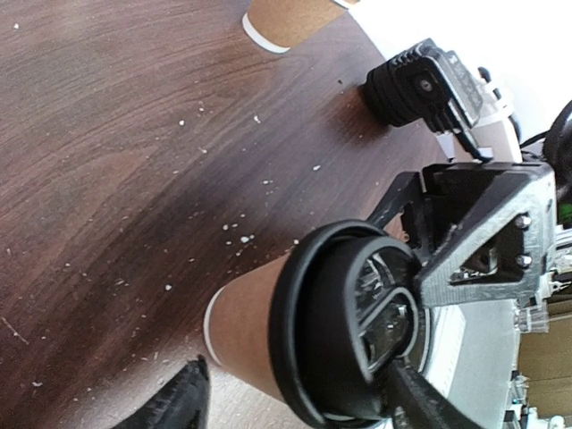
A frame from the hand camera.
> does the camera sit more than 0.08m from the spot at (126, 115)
Yes
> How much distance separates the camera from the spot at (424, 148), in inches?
Approx. 18.3in
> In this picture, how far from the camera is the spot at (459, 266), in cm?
Approx. 11.5cm
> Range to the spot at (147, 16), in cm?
Approx. 18.7cm
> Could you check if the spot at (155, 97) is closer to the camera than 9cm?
No
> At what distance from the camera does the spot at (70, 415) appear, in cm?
Approx. 9.9cm
